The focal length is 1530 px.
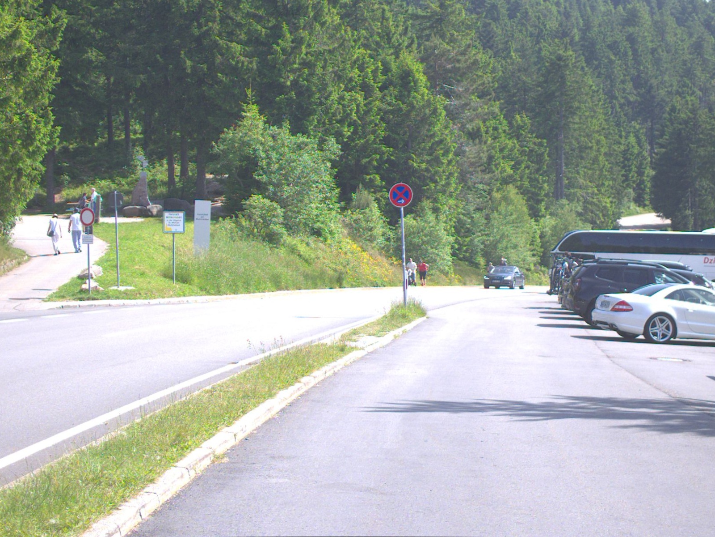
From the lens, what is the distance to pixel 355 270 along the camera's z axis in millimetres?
79688

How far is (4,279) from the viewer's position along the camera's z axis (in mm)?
52990

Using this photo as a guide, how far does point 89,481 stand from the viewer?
909 cm

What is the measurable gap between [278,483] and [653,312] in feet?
76.1

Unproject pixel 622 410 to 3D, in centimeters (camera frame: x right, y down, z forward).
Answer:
(272, 144, 1576)

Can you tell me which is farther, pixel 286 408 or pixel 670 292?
pixel 670 292

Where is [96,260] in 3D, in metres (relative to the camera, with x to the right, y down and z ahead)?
(-10.06, -0.30, 58.93)

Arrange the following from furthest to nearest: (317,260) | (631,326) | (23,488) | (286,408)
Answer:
(317,260), (631,326), (286,408), (23,488)

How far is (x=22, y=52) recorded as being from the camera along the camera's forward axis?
158 ft

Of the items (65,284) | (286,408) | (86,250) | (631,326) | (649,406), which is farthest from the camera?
(86,250)

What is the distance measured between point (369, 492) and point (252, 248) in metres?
59.6

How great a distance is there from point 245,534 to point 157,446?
278 centimetres

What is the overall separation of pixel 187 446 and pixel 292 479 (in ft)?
2.75

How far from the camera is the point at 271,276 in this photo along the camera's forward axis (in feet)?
218

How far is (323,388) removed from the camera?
1731 centimetres

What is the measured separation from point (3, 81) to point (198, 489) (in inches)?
1591

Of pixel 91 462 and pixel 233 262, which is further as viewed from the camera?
pixel 233 262

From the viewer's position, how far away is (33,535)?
24.3 ft

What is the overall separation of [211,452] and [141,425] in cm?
238

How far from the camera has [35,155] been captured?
1868 inches

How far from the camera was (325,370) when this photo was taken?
18.4 m

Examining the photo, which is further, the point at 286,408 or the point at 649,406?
the point at 649,406

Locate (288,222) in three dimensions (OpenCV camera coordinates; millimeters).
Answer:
(-3442, -2266, 75872)
